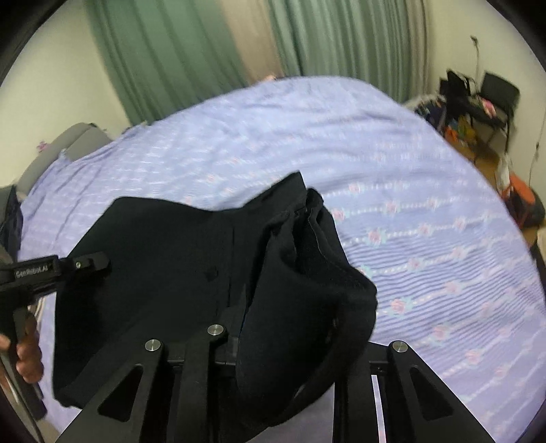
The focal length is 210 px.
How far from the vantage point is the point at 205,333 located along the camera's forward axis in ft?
0.255

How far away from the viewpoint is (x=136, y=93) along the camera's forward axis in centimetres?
150.2

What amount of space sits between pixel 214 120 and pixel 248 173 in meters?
0.485

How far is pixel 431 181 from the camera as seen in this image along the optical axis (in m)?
0.336

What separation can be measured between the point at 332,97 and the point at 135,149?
948 millimetres

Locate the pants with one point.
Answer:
(164, 266)

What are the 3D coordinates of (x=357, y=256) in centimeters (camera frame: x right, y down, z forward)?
(11.0, 2.9, 27.0)

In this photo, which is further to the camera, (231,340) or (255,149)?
(255,149)

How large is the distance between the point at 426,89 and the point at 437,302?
8.248 ft

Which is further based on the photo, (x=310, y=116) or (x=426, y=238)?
(x=310, y=116)

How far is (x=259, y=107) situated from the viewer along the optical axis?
0.719 meters

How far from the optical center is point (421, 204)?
0.304 m

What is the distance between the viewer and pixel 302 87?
867 millimetres

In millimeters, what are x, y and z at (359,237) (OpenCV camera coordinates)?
(121, 2, 289)

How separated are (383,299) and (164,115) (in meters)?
2.460

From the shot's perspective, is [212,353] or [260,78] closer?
[212,353]

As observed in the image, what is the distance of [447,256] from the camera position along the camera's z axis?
0.241 meters

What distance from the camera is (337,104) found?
0.638 m
